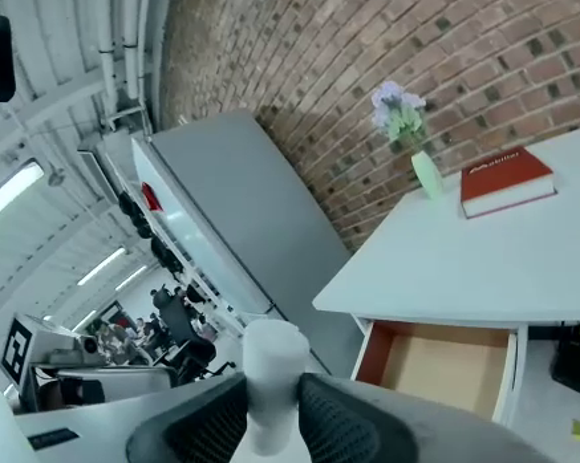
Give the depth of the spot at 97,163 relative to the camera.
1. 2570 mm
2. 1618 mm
2. 1618 mm
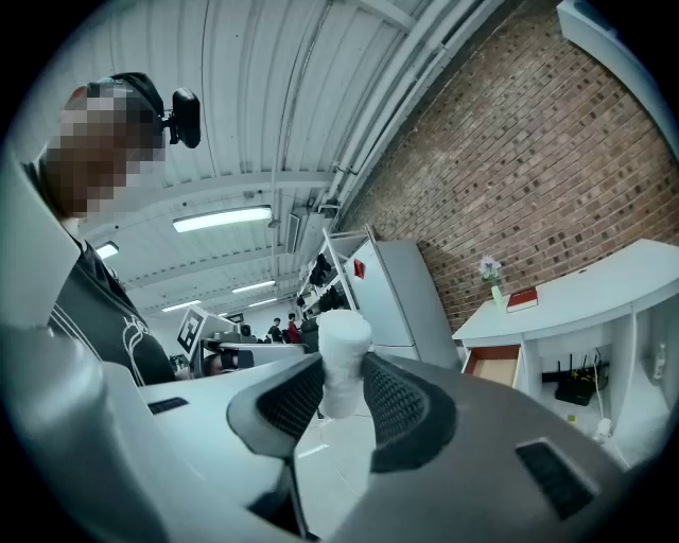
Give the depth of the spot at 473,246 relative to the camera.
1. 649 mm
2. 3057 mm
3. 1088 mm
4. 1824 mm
3. 1088 mm
